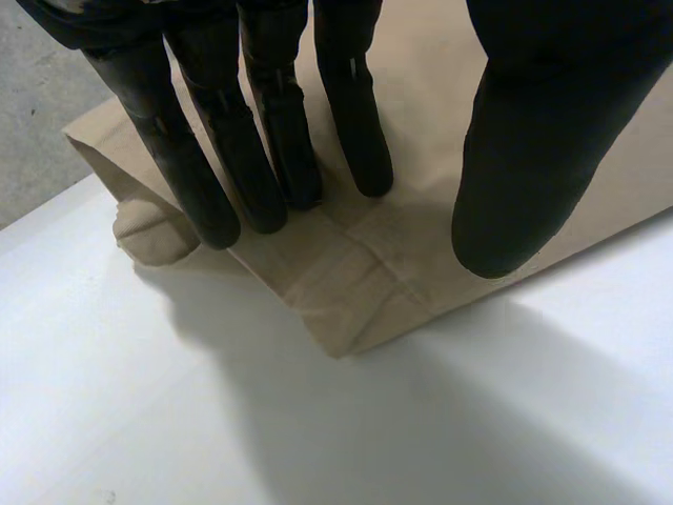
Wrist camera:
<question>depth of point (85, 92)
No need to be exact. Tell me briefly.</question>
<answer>About 56 cm.</answer>
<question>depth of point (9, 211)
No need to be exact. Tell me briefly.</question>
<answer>About 55 cm.</answer>
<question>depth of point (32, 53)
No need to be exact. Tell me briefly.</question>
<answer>About 52 cm.</answer>
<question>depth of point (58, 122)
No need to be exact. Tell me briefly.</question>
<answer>About 55 cm.</answer>
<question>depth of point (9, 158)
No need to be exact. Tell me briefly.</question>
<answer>About 54 cm.</answer>
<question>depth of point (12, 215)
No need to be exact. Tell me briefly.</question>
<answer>About 56 cm.</answer>
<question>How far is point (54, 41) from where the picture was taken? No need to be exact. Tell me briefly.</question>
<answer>Roughly 53 cm.</answer>
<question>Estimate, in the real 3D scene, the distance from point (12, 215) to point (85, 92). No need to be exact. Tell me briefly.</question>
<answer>That's roughly 20 cm.</answer>
